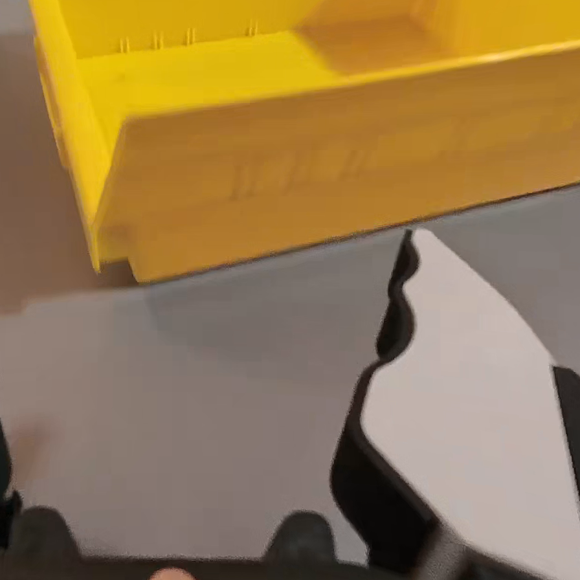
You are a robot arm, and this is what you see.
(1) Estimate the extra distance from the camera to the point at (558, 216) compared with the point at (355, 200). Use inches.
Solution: Approximately 3.0 inches.
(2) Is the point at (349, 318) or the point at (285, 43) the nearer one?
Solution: The point at (349, 318) is closer to the camera.
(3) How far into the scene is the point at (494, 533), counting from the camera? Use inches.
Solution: 2.8 inches from the camera.
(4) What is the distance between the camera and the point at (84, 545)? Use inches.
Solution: Close to 6.6 inches.
